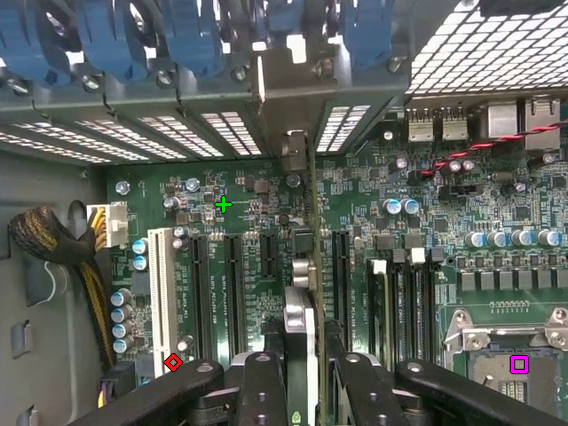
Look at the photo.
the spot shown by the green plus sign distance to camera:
205 mm.
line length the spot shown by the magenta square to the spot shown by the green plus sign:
193 mm.
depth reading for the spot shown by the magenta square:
197 mm.
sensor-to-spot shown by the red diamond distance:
198 mm.
